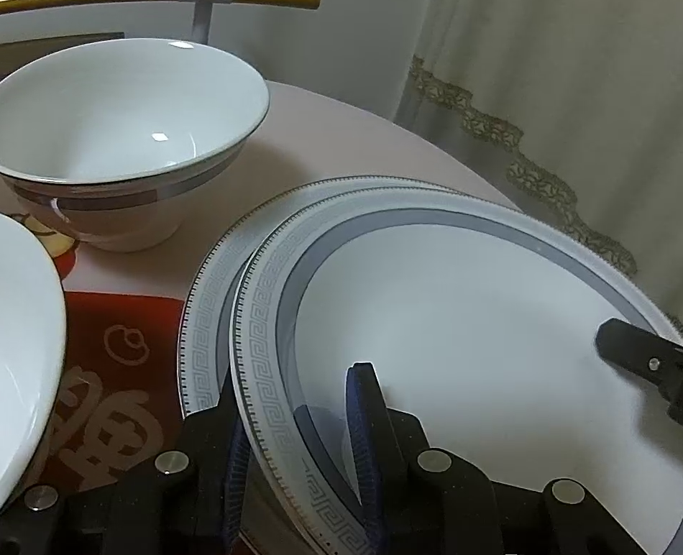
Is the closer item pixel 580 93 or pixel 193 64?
pixel 193 64

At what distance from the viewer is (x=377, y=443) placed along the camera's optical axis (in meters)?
0.08

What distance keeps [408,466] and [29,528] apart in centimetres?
6.9

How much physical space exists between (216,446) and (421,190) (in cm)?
13.6

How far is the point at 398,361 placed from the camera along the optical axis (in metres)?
0.15

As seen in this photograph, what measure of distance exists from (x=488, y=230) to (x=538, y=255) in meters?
0.03

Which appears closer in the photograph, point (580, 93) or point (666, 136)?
point (666, 136)

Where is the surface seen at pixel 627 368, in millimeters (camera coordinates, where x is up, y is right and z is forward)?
(-39, 122, 159)

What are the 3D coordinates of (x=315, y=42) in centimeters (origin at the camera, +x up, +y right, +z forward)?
(74.7, -6.9, 127.9)

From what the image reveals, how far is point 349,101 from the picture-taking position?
1483 mm

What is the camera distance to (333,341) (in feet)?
0.45

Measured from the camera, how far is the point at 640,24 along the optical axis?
2.142 feet

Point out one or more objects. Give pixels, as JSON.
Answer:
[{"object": "grey ring", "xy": [476, 336]}, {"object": "red mat", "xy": [131, 328]}]

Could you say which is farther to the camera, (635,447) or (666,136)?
(666,136)

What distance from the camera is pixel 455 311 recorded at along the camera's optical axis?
169mm

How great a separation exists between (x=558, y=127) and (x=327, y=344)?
101.7 centimetres

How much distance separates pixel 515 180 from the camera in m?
1.08

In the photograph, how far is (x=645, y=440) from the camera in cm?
14.2
